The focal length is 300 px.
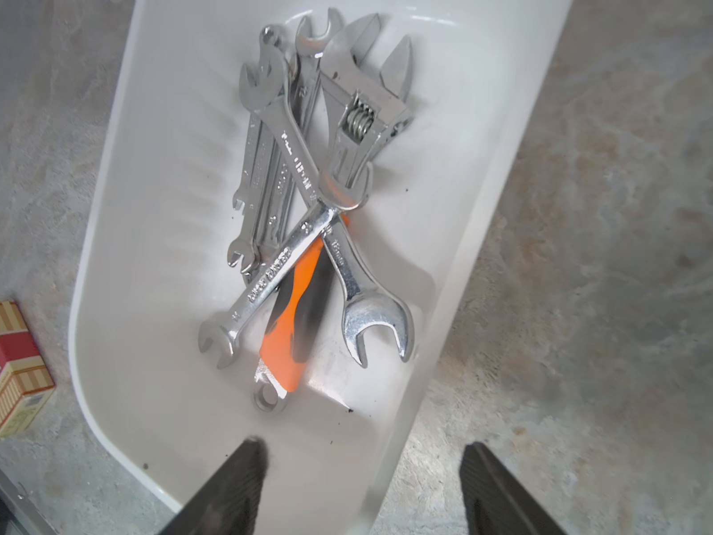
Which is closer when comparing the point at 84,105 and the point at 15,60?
the point at 84,105

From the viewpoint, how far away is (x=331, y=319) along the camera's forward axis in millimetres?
170

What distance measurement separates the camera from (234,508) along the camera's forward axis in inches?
2.83

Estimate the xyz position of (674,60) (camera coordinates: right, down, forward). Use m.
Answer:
(0.129, -0.078, 0.121)

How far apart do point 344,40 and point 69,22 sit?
0.267 meters

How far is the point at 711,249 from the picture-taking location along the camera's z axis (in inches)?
4.53

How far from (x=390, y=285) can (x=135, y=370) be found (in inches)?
5.74

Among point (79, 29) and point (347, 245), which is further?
point (79, 29)

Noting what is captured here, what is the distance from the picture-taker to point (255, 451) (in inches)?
3.36

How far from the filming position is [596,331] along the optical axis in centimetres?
12.8

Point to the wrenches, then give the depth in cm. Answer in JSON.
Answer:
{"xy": [301, 181], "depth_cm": 16.9}

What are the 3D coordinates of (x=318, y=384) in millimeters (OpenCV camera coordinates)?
(-22, 64, 173)

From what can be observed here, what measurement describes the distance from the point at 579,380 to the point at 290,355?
141mm

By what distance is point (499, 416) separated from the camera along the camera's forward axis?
0.140 m

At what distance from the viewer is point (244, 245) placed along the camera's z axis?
18.4cm

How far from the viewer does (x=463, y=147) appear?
0.486ft

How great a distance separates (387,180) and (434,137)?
3.1 centimetres

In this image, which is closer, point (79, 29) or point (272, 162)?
point (272, 162)
